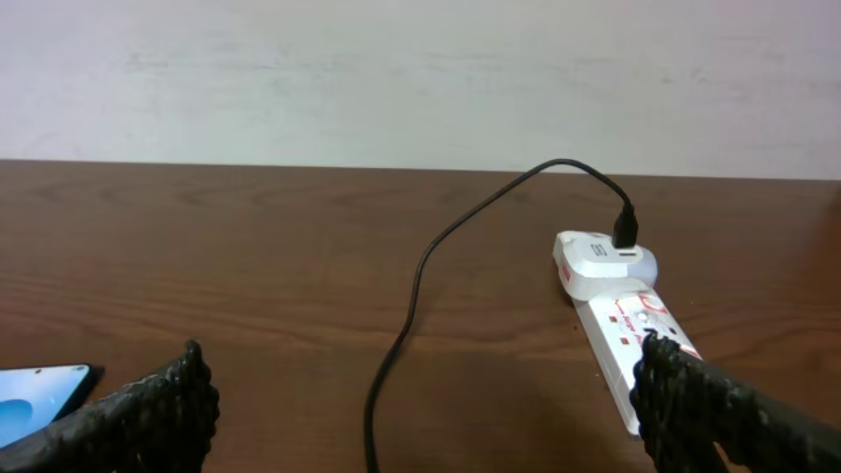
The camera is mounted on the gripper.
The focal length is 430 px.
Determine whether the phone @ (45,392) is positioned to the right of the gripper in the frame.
No
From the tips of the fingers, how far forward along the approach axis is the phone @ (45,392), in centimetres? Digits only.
13.9
